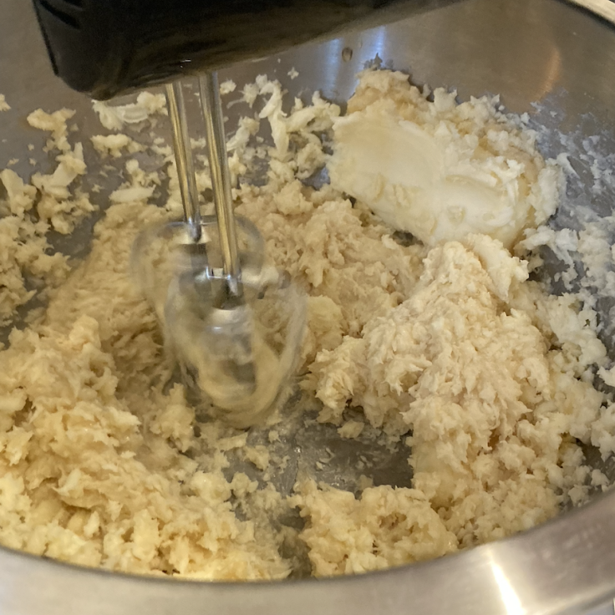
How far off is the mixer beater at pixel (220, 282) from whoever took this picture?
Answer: The mixer beater at pixel (220, 282) sits about 42.2cm away.
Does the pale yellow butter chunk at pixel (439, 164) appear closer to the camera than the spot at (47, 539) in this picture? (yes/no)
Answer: no
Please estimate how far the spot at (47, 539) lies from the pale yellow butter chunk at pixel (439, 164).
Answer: That's roughly 23.1cm.
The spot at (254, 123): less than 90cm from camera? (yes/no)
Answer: yes
